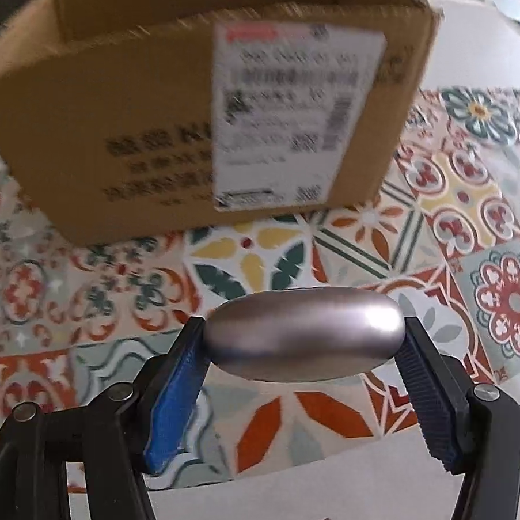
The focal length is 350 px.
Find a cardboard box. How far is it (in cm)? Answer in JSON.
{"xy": [97, 93], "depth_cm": 12.5}
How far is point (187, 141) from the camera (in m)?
0.167
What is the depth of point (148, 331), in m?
0.207
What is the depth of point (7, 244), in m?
0.225
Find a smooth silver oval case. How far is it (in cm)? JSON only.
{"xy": [321, 331], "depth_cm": 9.6}
